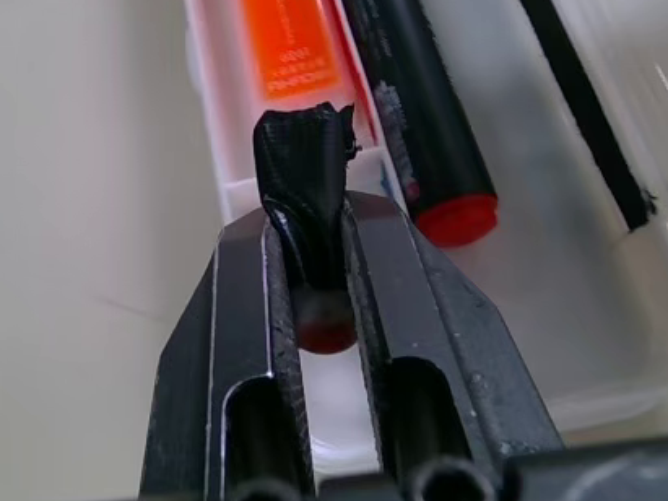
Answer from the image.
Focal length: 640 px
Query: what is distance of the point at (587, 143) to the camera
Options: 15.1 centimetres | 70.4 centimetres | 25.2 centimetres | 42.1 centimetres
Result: 15.1 centimetres
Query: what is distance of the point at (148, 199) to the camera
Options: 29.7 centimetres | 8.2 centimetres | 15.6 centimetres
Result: 15.6 centimetres
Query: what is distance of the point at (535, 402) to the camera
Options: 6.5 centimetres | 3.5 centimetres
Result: 6.5 centimetres
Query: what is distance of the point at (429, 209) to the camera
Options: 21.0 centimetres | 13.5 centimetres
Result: 13.5 centimetres
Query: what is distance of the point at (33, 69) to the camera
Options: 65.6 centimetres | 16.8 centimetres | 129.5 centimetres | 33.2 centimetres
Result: 16.8 centimetres
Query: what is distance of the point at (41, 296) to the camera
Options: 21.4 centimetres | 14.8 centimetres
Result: 14.8 centimetres
